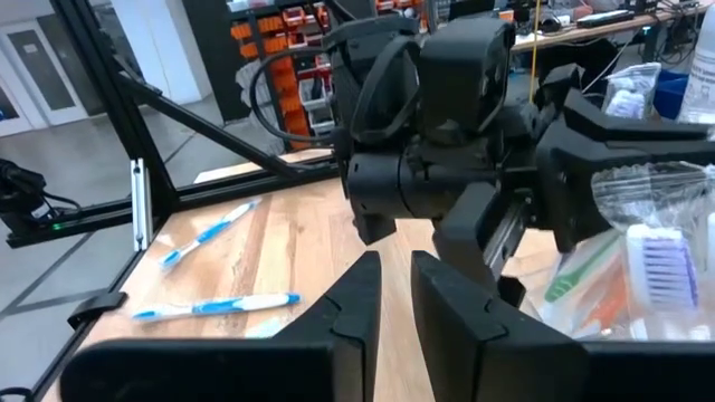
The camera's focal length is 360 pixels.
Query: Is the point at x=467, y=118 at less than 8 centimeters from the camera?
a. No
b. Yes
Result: a
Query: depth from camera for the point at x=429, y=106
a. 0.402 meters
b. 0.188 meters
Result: b
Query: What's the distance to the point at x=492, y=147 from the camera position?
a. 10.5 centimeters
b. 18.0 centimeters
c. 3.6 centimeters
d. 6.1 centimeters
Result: b
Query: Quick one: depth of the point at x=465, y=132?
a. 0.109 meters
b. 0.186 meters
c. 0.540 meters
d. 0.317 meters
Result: b
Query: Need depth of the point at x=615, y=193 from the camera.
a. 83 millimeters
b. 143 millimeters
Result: b
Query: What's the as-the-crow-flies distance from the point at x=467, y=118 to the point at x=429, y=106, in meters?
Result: 0.021 meters
